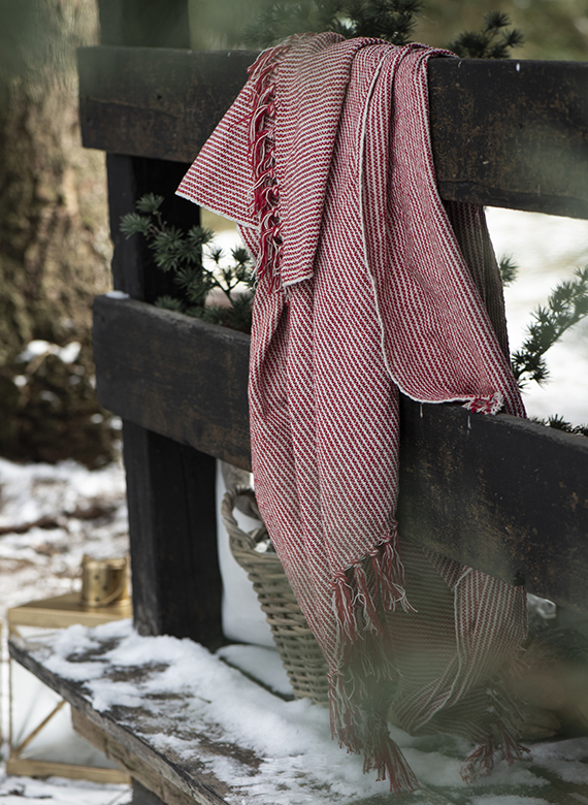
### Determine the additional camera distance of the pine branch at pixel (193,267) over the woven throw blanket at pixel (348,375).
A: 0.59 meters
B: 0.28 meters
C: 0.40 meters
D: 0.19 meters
C

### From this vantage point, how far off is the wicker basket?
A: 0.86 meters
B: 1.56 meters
B

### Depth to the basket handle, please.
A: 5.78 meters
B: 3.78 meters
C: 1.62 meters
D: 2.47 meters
C

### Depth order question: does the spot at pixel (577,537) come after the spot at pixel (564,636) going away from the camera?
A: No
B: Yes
A

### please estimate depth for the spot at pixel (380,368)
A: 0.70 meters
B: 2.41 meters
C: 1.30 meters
C

